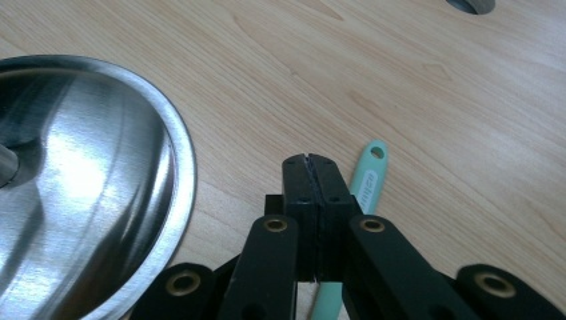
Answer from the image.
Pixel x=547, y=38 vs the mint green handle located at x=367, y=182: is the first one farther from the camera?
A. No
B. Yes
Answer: B
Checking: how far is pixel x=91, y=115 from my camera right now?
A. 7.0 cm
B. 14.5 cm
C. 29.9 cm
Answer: B
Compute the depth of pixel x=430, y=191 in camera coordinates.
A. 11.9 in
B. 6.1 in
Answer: B
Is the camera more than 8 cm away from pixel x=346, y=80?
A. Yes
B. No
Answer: A
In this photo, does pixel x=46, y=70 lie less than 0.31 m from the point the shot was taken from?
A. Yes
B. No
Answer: A
